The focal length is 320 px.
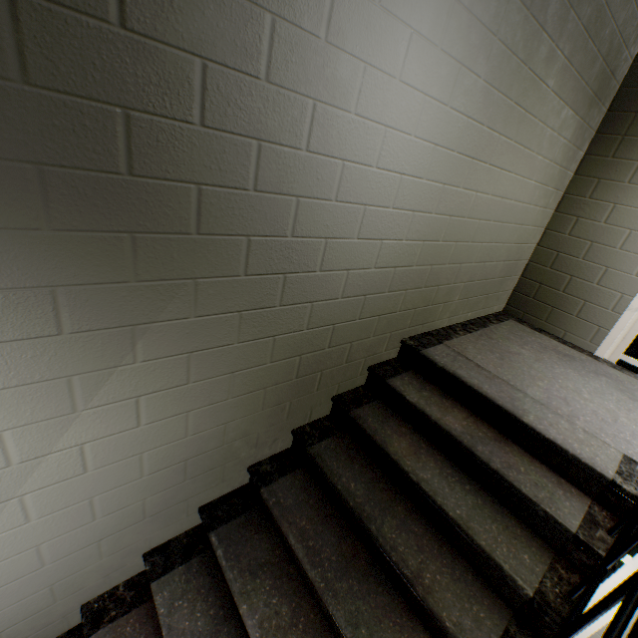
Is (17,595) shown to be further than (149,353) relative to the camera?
Yes

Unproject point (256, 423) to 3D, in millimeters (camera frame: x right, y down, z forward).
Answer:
(-360, 601, 1842)

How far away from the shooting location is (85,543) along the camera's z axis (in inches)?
58.7

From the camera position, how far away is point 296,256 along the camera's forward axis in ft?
4.71

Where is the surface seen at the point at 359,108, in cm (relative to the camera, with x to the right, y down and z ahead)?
(16, -84, 127)

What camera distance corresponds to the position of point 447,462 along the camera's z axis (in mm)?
1907

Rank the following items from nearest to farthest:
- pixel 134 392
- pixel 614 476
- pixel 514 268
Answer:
pixel 134 392 → pixel 614 476 → pixel 514 268

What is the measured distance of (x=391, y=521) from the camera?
1692mm

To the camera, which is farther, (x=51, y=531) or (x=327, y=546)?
(x=327, y=546)

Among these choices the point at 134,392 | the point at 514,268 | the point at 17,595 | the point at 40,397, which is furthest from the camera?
the point at 514,268

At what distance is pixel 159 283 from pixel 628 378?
356cm

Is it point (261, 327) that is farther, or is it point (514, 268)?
point (514, 268)

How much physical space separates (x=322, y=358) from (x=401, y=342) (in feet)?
2.59

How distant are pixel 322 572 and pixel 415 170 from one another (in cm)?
207

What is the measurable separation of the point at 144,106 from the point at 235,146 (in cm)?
28

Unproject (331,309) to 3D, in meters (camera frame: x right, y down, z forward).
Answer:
(0.07, -0.05, 1.76)

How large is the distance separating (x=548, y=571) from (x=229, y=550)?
1.56m

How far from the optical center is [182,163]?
0.99 metres

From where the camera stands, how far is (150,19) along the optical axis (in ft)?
2.61

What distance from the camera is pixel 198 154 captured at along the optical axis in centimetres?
100

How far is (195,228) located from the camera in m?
1.11

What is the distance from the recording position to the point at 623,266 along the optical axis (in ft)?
9.04

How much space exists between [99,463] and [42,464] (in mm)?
193
